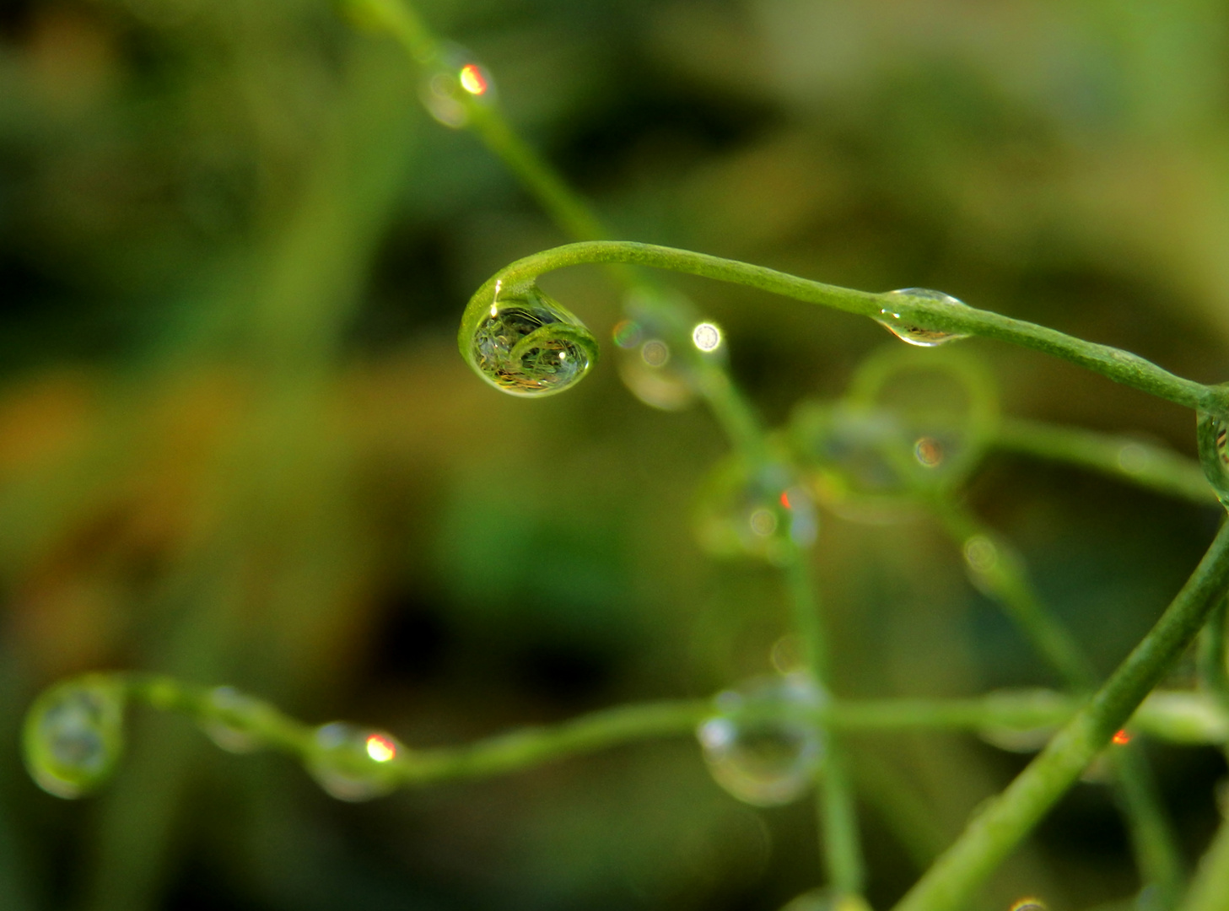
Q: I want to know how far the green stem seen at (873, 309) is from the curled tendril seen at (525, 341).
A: 0.7 centimeters
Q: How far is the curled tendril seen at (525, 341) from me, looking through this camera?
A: 3.5 centimeters
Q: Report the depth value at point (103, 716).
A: 4.6 centimeters
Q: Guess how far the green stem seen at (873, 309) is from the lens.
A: 3.2 centimeters
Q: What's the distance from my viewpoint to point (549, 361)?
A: 3.5 centimeters
